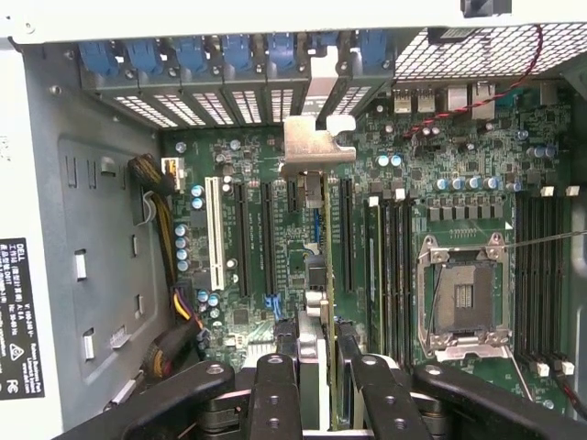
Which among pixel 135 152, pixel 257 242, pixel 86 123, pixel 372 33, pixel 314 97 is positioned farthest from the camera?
pixel 257 242

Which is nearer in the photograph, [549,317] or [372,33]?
[372,33]

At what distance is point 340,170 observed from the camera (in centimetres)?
28.3

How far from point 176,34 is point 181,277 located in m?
0.196

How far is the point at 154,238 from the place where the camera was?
0.261 meters

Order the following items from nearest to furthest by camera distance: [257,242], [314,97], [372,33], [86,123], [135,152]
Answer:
[372,33] → [86,123] → [314,97] → [135,152] → [257,242]

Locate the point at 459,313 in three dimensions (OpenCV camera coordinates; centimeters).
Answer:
(13.6, 7.3, 29.3)

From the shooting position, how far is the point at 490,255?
0.287m

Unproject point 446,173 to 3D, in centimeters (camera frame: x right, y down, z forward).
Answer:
(12.2, -4.0, 28.6)

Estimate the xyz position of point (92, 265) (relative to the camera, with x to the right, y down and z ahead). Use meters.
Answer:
(-0.098, 0.020, 0.176)

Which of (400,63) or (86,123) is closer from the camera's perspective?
(86,123)

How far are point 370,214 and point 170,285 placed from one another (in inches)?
6.48

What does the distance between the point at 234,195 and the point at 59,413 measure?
173mm

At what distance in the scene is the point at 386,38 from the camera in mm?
158

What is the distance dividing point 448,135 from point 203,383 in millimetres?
265

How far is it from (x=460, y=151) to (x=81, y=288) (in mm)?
274

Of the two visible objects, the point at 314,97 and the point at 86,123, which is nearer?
the point at 86,123

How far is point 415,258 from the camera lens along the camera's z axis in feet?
0.950

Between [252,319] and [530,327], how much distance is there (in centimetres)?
22.9

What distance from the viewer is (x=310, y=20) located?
13.0cm

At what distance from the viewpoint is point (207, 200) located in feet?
0.880

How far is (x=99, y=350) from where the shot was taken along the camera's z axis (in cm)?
17.8

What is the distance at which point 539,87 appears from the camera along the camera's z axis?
0.860 feet
